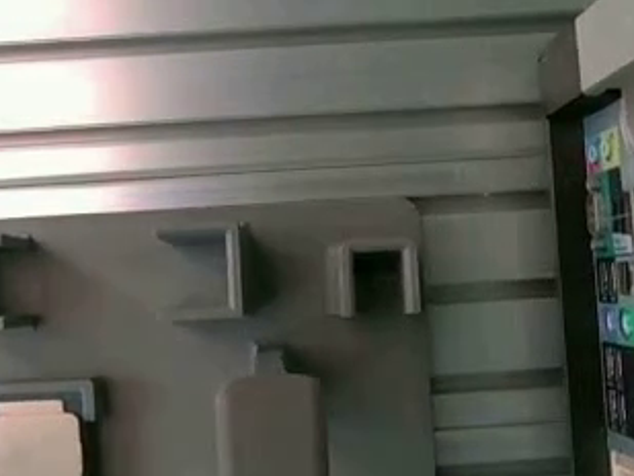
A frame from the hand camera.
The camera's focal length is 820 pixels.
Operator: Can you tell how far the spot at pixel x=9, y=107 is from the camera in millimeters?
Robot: 358 millimeters
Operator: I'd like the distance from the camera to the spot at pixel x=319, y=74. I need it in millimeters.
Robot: 367 millimeters
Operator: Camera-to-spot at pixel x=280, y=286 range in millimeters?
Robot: 355 millimeters
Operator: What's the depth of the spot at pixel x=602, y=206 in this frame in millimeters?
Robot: 339 millimeters
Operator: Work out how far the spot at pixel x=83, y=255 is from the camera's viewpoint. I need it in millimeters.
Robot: 351 millimeters
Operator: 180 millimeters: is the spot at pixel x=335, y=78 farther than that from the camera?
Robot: yes
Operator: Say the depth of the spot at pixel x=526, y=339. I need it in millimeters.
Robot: 366 millimeters
